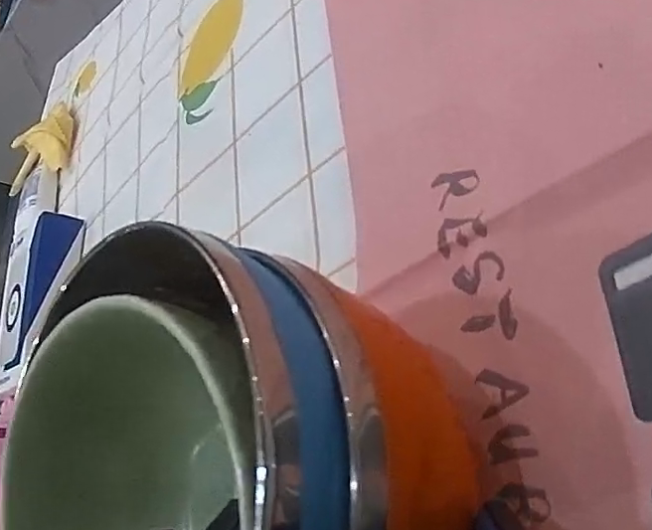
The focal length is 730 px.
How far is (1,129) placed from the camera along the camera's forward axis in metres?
2.016

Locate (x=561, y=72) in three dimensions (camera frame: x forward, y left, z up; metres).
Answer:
(0.203, -0.067, 0.057)

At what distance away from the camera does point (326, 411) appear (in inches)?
4.67

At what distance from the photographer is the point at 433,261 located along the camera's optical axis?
225 mm

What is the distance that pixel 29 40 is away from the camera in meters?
1.735

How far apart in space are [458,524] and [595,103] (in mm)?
121

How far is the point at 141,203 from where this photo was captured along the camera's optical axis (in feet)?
1.350

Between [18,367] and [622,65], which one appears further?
[18,367]

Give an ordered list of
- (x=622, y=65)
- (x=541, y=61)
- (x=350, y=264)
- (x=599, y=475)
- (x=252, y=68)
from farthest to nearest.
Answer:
(x=252, y=68)
(x=350, y=264)
(x=541, y=61)
(x=622, y=65)
(x=599, y=475)

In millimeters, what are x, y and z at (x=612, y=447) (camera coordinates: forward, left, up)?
(163, -68, -42)

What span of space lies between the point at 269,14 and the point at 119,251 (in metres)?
0.220

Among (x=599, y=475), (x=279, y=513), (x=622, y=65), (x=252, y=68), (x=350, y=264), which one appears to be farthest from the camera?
(x=252, y=68)

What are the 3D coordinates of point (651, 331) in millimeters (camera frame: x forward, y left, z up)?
(163, -77, -15)

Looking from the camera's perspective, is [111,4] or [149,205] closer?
[149,205]

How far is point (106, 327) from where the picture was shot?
159 mm

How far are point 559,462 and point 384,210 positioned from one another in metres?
0.107

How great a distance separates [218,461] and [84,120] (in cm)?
43.2

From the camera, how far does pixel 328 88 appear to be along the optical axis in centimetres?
29.4

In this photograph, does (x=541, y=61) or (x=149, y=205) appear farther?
(x=149, y=205)

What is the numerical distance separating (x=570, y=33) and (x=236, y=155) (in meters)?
0.177

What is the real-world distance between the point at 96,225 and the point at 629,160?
0.363 m

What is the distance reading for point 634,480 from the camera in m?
0.157

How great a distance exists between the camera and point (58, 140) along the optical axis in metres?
0.545
